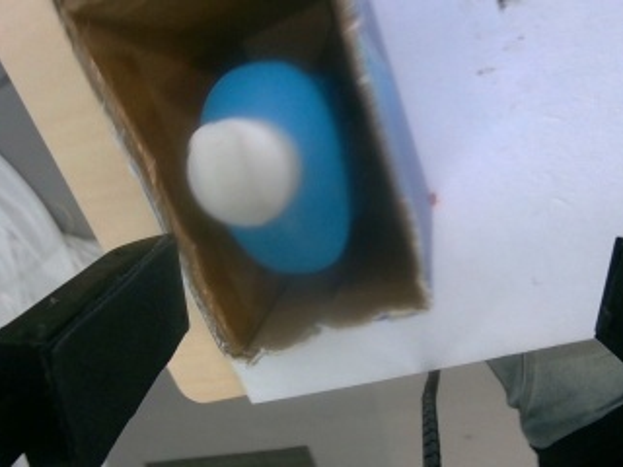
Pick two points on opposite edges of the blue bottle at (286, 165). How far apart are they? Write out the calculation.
Actual span ≈ 5.5 cm
Endpoints: (188, 183), (344, 156)
Span in the image = √((344 - 188)² + (183 - 156)²) = 158 px
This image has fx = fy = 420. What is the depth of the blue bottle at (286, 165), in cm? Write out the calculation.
Depth = focal length · actual span / span in the image = 420 · 5.5 / 158 = 14.6 cm
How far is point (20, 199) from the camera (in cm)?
113.2
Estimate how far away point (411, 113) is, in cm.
29.6
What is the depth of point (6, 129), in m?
1.108
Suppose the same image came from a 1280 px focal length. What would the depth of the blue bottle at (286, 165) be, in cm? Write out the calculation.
Depth = focal length · actual span / span in the image = 1280 · 5.5 / 158 = 44.6 cm
